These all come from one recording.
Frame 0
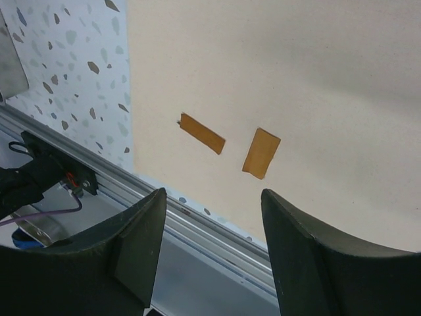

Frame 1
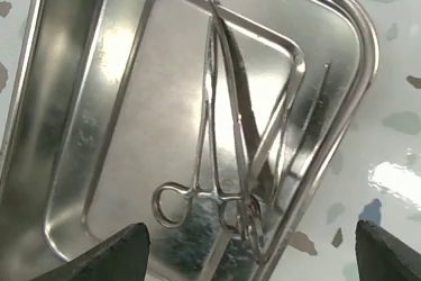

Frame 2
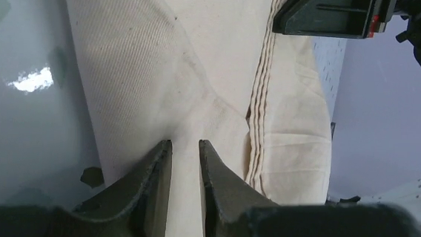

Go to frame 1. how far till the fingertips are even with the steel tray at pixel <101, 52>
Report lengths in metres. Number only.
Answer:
0.132
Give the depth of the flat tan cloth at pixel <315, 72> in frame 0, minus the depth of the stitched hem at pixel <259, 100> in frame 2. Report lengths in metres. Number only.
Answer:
-0.056
